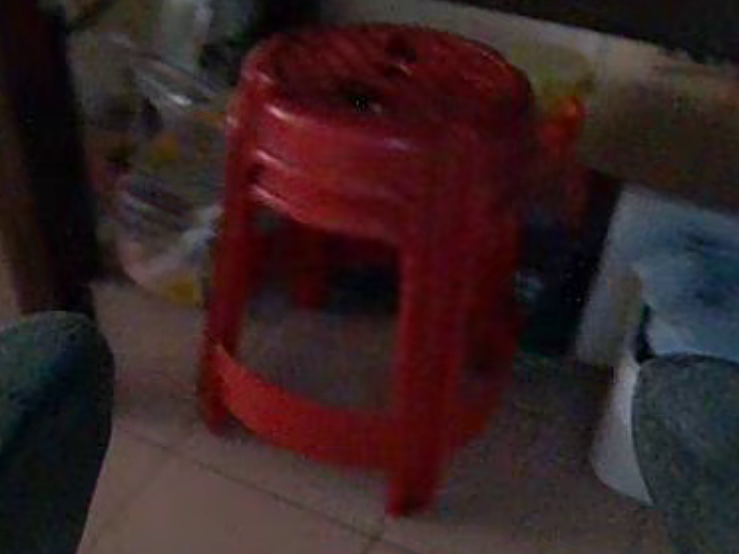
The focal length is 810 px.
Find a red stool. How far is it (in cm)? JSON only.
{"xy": [437, 174], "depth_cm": 72.0}
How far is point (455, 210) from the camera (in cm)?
73.9
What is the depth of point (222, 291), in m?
0.901
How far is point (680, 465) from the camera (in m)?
0.089
